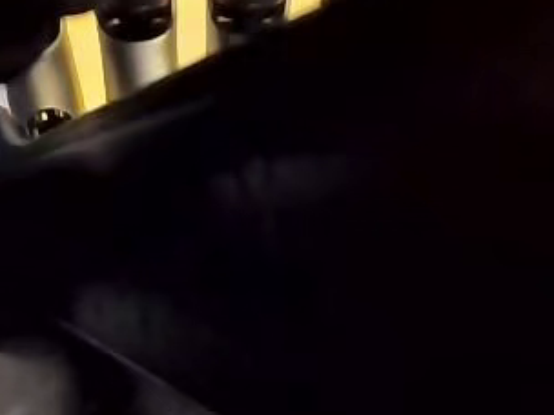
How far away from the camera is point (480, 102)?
0.216ft

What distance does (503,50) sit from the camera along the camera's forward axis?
0.212 ft

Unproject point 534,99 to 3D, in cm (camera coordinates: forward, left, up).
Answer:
(6.4, -2.6, 1.1)

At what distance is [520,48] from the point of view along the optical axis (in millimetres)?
64

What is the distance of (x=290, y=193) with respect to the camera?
74 mm

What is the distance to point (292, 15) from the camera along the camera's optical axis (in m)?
0.090

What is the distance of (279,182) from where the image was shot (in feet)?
0.246

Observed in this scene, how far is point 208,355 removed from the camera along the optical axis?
0.080m

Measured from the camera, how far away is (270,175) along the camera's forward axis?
7.5cm

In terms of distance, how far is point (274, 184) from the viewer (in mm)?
75
